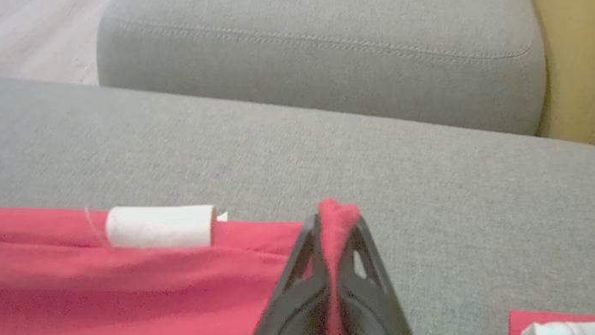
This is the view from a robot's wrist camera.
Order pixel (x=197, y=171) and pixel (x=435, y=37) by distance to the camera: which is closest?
Pixel (x=197, y=171) is closer to the camera.
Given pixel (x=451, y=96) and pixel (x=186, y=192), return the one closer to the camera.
Pretty sure it's pixel (x=186, y=192).
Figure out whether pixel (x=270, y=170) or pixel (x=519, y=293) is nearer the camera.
Pixel (x=519, y=293).
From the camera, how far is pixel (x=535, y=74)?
The depth is 458 mm.
